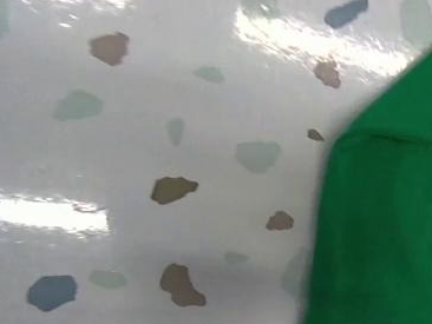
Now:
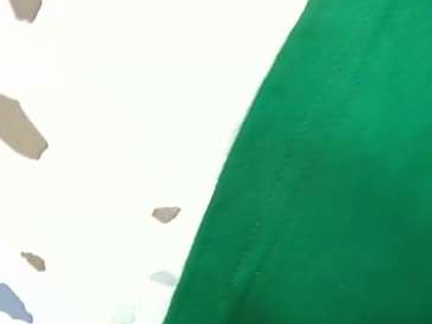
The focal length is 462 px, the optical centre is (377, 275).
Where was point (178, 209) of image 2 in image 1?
out of view
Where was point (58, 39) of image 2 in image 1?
out of view
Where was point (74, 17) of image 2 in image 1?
out of view
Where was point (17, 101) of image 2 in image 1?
out of view
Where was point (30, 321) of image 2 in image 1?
out of view
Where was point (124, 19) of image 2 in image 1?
out of view
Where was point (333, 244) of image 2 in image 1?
out of view
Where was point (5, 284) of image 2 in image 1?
out of view
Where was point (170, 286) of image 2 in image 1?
out of view
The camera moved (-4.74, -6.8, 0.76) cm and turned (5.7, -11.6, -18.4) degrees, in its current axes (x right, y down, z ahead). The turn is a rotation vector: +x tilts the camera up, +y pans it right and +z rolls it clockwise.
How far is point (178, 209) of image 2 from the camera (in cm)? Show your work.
In image 1: out of view, so can't triangulate
Estimated depth: about 13.7 cm
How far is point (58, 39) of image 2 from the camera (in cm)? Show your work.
In image 1: out of view, so can't triangulate
Estimated depth: about 12.1 cm
